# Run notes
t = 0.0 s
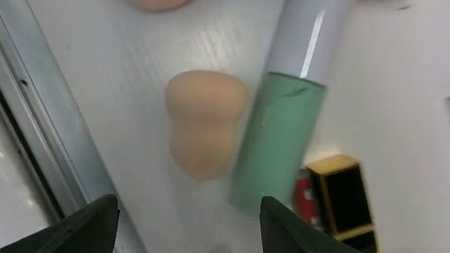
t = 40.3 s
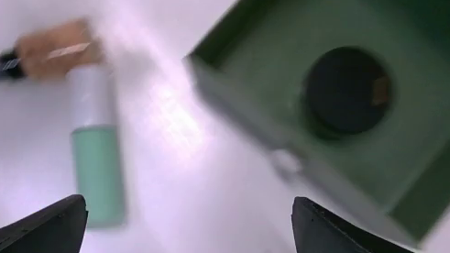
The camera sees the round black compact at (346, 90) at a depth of 24.3 centimetres.
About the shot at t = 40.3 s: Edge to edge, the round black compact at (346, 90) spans 5.8 centimetres.
